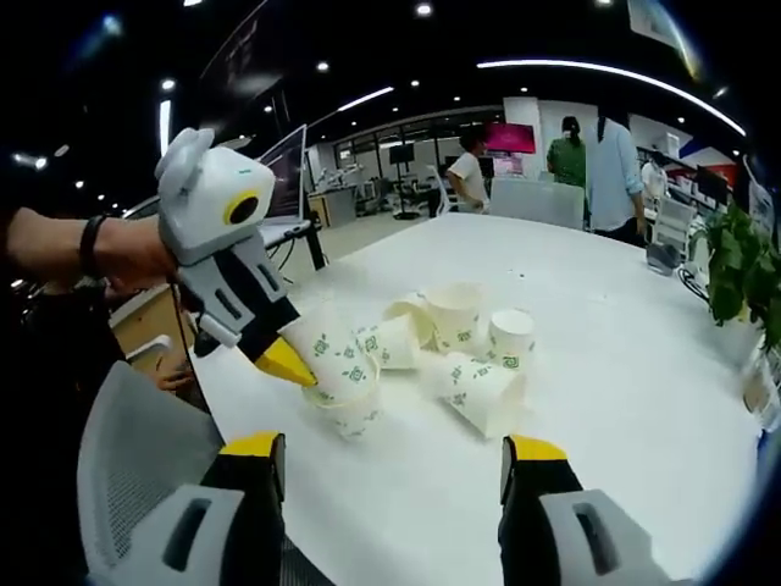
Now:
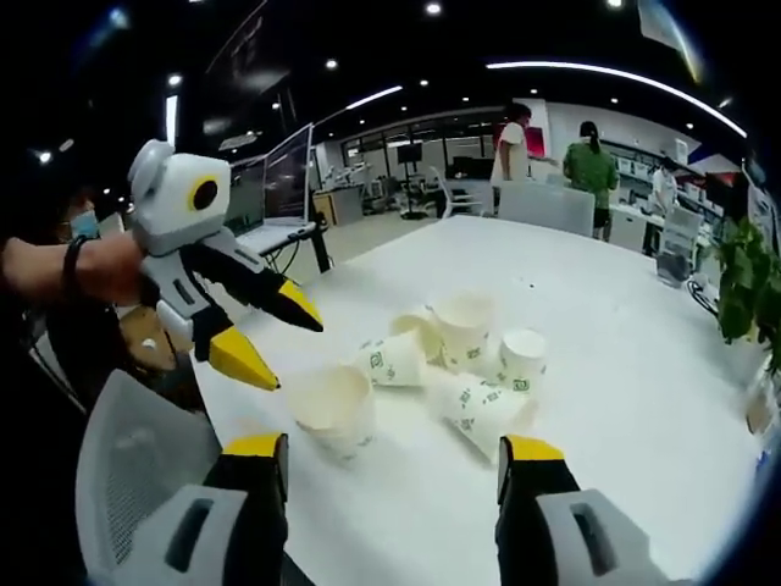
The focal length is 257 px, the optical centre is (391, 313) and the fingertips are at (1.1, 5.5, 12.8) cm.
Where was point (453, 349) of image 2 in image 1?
[444, 332]
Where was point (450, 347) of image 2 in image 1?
[442, 330]
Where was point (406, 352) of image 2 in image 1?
[400, 337]
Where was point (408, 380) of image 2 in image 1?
[402, 363]
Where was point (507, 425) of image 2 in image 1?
[497, 401]
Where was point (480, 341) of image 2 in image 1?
[470, 323]
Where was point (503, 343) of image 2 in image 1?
[491, 322]
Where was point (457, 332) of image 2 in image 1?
[447, 315]
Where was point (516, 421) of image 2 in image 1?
[506, 396]
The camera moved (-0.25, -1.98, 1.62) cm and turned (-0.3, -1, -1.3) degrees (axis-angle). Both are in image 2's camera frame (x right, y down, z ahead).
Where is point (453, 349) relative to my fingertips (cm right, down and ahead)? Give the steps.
Match in image 1: (444, 332)
Lens distortion: small
With the camera's turn undone = (444, 332) rotated by (0.3, 1, 1.3) degrees = (448, 332)
Disparity in y = 332 - 349 = -17 px
Pixels from centre = 332 - 313 = 19 px
Depth = (focal length · move down - pixels from centre · move ahead) / disparity = (257 · (-1.98) - 19 · 1.62) / (-17) = (-508.86 - 30.78) / (-17) = -539.64 / (-17) = 31.7 cm
Right of the camera ≈ 7.9 cm
Down from the camera ≈ 4.7 cm
Offset = (right, down, depth) - fingertips = (7.9, 4.7, 31.7) - (1.1, 5.5, 12.8) = (6.8, -0.8, 18.9) cm
Is that point where the fingertips would close? no
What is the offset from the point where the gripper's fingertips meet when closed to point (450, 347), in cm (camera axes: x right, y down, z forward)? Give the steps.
Match in image 1: (442, 330)
Lens distortion: small
With the camera's turn undone = (442, 330) rotated by (0.3, 1, 1.3) degrees = (446, 330)
Disparity in y = 330 - 347 = -17 px
Pixels from centre = 330 - 313 = 17 px
Depth = (focal length · move down - pixels from centre · move ahead) / disparity = (257 · (-1.98) - 17 · 1.62) / (-17) = (-508.86 - 27.54) / (-17) = -536.4 / (-17) = 31.6 cm
Right of the camera ≈ 7.5 cm
Down from the camera ≈ 4.3 cm
Offset = (right, down, depth) - fingertips = (7.5, 4.3, 31.6) - (1.1, 5.5, 12.8) = (6.4, -1.2, 18.8) cm
Is that point where the fingertips would close? no
